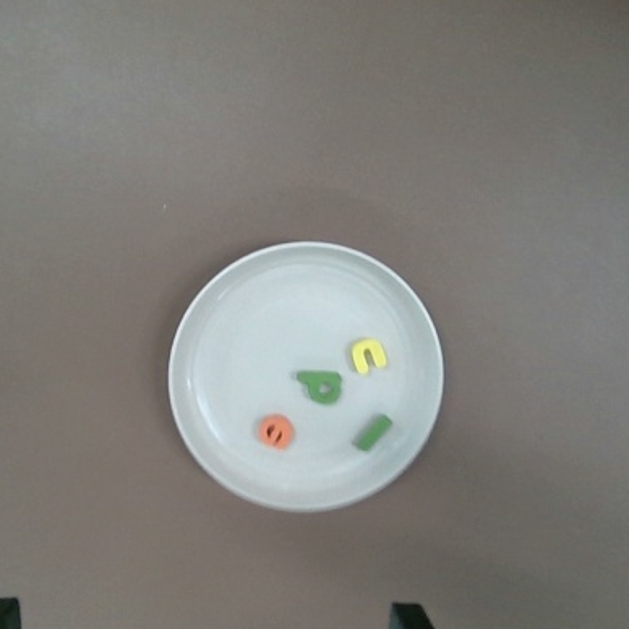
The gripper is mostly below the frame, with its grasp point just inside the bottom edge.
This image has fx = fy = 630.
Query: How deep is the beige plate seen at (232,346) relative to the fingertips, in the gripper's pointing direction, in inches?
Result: 12.3in
